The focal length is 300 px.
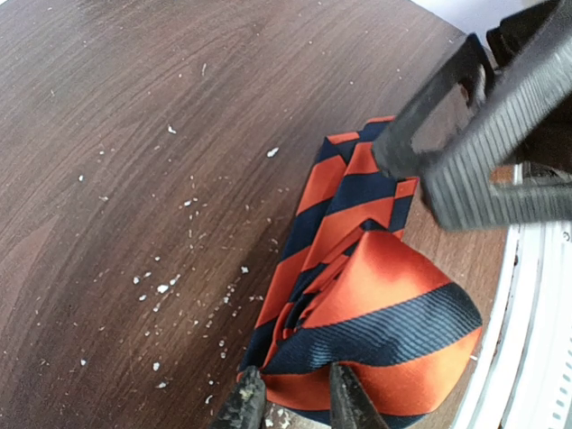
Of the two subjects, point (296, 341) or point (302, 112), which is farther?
point (302, 112)

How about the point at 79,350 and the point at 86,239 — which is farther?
the point at 86,239

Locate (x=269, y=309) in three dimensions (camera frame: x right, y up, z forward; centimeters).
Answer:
(-0.8, -4.7, 14.6)

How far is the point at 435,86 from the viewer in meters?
0.109

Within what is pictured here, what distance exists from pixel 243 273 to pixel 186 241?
0.035 meters

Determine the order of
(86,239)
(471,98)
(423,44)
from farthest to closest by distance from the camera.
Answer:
1. (423,44)
2. (86,239)
3. (471,98)

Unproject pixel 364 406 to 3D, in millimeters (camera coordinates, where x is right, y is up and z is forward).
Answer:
(20, -49, 64)

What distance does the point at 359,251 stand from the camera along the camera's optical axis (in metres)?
0.084

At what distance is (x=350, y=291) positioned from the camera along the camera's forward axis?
81 millimetres

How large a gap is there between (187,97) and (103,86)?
0.074 meters

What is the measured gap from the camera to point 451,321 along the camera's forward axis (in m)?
0.077

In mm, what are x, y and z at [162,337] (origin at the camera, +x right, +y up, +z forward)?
(-62, -61, 135)

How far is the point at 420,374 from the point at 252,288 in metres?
0.096

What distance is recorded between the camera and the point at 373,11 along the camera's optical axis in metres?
0.299

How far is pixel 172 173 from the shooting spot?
0.565 feet

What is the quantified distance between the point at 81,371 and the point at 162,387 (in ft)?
0.152

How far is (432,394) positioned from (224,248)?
0.396ft

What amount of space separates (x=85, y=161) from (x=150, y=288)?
9.7 centimetres

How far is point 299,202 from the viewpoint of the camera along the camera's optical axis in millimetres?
177

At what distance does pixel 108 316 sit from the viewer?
133mm

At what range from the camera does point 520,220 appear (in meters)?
0.058

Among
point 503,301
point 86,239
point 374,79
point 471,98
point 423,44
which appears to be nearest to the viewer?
point 471,98

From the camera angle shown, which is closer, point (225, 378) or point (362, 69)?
point (225, 378)
